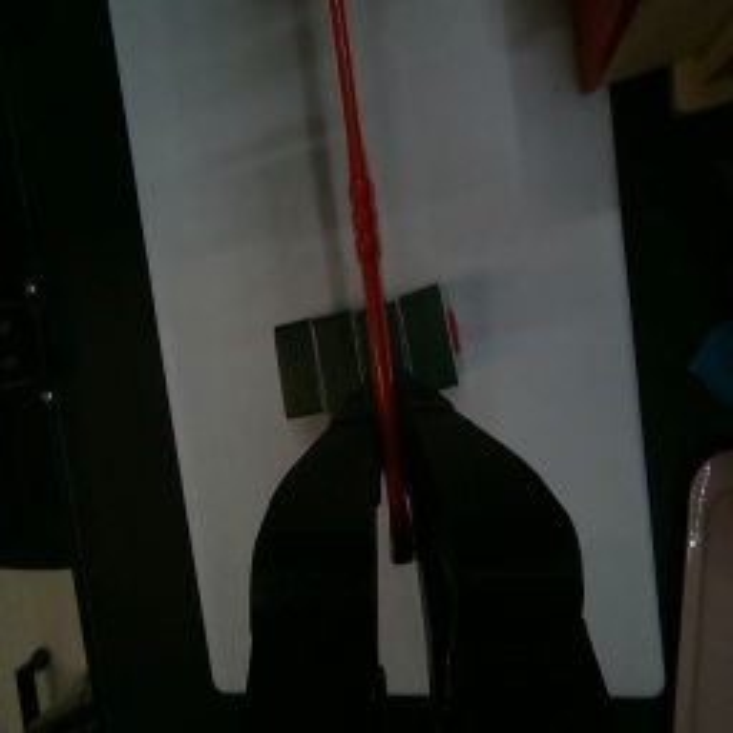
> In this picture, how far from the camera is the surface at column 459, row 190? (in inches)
9.0 in
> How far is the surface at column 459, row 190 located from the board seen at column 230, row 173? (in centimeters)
13.3 cm
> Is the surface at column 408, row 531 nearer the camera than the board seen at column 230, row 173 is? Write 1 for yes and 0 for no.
1
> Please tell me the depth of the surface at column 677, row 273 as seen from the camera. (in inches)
8.2 in
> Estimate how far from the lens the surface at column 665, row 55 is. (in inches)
7.5 in
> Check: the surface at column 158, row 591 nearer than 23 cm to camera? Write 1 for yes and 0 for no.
0
